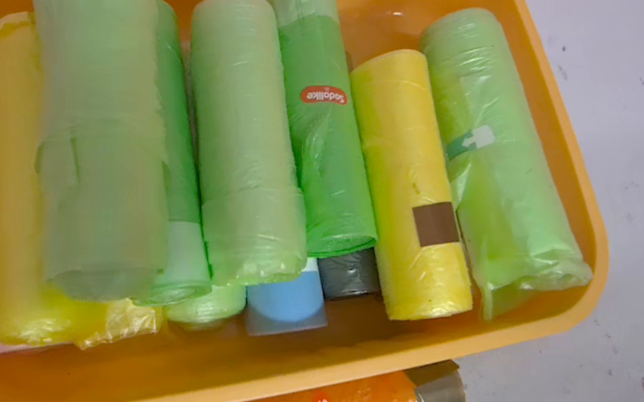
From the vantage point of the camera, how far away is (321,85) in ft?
0.890

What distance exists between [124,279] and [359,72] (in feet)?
0.561

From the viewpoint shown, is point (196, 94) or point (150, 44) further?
point (196, 94)

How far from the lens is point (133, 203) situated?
184 millimetres

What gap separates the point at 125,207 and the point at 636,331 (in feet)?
1.185

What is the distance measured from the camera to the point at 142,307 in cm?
23.7

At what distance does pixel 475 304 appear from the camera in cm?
29.5

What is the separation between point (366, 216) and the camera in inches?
10.30

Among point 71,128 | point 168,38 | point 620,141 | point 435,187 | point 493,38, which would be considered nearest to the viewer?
point 71,128

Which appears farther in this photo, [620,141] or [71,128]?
[620,141]

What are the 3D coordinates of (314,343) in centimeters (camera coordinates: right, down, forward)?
(-0.7, 7.5, 28.9)

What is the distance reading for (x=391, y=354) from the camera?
252mm

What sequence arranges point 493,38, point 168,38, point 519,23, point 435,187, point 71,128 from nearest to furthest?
1. point 71,128
2. point 168,38
3. point 435,187
4. point 493,38
5. point 519,23

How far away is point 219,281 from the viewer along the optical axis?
0.749ft

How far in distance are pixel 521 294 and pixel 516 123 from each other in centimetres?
8.6

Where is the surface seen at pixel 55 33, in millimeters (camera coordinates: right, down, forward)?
(-109, -64, 190)

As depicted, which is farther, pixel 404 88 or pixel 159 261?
pixel 404 88

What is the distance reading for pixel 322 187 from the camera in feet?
0.832

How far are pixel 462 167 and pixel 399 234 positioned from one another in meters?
0.057

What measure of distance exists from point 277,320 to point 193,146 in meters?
0.096

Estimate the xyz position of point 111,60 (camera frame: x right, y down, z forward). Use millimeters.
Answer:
(-85, -52, 190)

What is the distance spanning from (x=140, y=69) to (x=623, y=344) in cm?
35.9

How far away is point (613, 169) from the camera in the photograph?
0.427m
